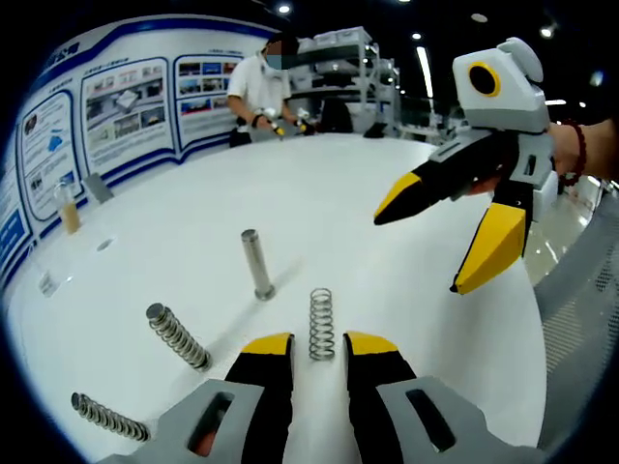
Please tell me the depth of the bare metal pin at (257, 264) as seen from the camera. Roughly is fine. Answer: Approx. 14 centimetres
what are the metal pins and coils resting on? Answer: they're resting on a big white table.
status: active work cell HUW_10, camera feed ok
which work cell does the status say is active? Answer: the active work cell is HUW_10.
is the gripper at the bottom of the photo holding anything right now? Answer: nothing, its jaws are open
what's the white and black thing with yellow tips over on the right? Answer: it's another gripper, with someone's hand on it.
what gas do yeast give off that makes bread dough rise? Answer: carbon dioxide
